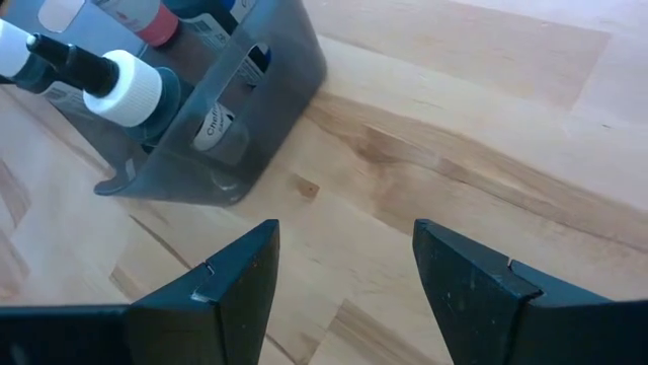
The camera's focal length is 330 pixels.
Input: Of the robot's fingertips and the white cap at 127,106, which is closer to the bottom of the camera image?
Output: the robot's fingertips
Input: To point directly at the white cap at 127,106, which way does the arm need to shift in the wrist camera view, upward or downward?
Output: up
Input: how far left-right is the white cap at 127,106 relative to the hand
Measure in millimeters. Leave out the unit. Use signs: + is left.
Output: +98
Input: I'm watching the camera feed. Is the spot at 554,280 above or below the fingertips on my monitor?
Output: below
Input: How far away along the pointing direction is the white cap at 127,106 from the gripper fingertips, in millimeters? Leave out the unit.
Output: 51
